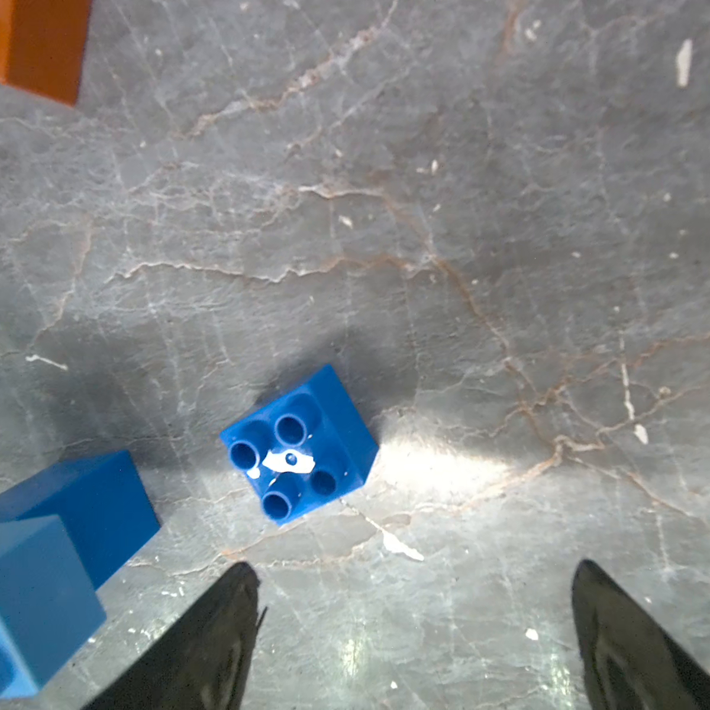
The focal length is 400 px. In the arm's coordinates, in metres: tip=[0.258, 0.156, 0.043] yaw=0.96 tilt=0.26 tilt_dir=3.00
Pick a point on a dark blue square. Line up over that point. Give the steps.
Dark blue square: at (302, 447)
Spot straight below the gripper: (430, 491)
Error right in the image ~ -0.033 m
Error up in the image ~ 0.023 m
Image right, in the arm's axes = (cos(yaw), sin(yaw)) = (cos(0.96), sin(0.96)) = (0.574, 0.819)
Image up, in the arm's axes = (-sin(yaw), cos(yaw)) = (-0.819, 0.574)
Move = error right * image right + error up * image up = -0.033 * (0.574, 0.819) + 0.023 * (-0.819, 0.574) = (-0.038, -0.014) m
Target = tip + move = (0.258, 0.156) + (-0.038, -0.014) = (0.220, 0.142) m
Length of the move = sqrt((-0.038)**2 + (-0.014)**2) = 0.040 m
Lined up before the move (within 0.02 m)? 0.040 >= 0.02, so no
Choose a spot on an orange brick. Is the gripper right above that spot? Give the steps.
Orange brick: at (18, 40)
Spot straight below the gripper: (430, 491)
Error right in the image ~ -0.099 m
Error up in the image ~ 0.117 m
Image right, in the arm's axes = (cos(yaw), sin(yaw)) = (cos(0.96), sin(0.96)) = (0.574, 0.819)
Image up, in the arm's axes = (-sin(yaw), cos(yaw)) = (-0.819, 0.574)
Move = error right * image right + error up * image up = -0.099 * (0.574, 0.819) + 0.117 * (-0.819, 0.574) = (-0.153, -0.014) m
Target = tip + move = (0.258, 0.156) + (-0.153, -0.014) = (0.105, 0.142) m
Length of the move = sqrt((-0.153)**2 + (-0.014)**2) = 0.154 m
Lined up (within 0.02 m)? 0.154 >= 0.02, so no
